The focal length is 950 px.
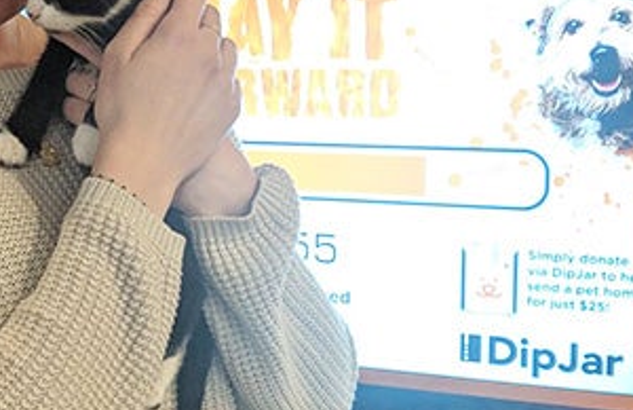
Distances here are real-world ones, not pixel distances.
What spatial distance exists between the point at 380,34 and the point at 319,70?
0.09 metres

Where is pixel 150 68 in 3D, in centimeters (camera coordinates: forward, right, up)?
(65, -12, 10)

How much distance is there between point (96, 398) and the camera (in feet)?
1.91

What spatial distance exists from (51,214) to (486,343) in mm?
671

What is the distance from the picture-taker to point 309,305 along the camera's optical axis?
2.57 ft

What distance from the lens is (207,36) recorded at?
2.26ft

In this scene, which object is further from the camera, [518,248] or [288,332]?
[518,248]

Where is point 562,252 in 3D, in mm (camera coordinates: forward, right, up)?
(1166, 288, -53)

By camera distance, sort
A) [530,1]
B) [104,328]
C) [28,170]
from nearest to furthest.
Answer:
[104,328] → [28,170] → [530,1]

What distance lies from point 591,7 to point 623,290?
1.09 ft

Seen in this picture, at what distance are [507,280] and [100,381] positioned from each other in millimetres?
705

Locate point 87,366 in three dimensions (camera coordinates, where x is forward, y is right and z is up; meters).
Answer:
(0.58, -0.14, -0.10)

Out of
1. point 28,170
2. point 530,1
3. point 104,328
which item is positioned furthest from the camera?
point 530,1

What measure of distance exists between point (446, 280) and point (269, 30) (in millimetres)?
385

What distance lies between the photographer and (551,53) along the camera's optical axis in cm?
113

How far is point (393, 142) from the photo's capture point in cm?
119

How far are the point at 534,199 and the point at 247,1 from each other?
43 cm

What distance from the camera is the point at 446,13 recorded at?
1.15 metres

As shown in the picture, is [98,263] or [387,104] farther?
[387,104]

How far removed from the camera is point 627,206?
3.75ft

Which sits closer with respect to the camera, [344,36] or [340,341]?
[340,341]

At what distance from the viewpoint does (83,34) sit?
71 cm

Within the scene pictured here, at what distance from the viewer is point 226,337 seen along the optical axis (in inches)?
28.5
